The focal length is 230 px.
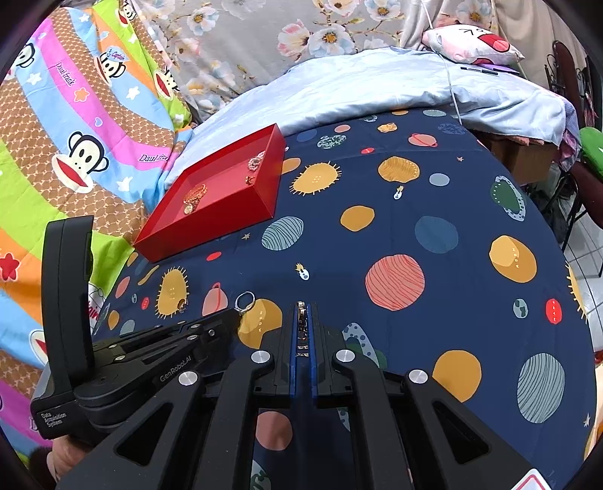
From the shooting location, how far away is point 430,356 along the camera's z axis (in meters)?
0.123

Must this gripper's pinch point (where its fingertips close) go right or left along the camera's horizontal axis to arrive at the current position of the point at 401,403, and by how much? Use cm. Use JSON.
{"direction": "right", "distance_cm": 3.1}

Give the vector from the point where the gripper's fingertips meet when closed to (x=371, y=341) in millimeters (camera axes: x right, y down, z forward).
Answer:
(45, 23, 16)

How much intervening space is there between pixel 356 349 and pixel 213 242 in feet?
0.748

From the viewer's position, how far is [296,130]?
0.430 metres

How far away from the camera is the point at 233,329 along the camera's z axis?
187 millimetres

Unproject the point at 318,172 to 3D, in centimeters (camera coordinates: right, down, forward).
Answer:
(2.1, -11.0, 30.4)

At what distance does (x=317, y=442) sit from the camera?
0.367ft

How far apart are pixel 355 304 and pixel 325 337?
0.270 ft

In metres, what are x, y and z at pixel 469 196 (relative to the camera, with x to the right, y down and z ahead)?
(0.167, -0.057, 0.186)

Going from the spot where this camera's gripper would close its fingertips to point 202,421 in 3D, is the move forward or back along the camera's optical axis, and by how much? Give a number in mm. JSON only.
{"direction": "back", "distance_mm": 75}

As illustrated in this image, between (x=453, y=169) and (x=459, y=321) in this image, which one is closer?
(x=459, y=321)

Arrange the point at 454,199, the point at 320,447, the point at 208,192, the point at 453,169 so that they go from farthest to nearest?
the point at 208,192
the point at 453,169
the point at 454,199
the point at 320,447

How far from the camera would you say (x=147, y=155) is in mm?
597

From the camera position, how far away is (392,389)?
0.206 feet

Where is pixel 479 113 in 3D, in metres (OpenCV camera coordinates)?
(0.367, -0.291, 0.313)

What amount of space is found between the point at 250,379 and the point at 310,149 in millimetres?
372

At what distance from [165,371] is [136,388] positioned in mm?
19

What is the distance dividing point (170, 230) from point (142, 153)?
1.856 feet

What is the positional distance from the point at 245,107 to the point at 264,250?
0.847m

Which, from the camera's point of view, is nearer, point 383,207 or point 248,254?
point 383,207

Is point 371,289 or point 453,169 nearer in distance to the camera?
point 371,289

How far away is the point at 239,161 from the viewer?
0.452m

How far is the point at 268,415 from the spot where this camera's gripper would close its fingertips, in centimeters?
8.1

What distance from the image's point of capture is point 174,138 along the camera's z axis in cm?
68.6

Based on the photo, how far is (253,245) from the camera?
0.840 feet

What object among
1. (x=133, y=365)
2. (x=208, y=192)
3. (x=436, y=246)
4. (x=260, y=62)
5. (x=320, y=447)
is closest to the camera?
(x=133, y=365)
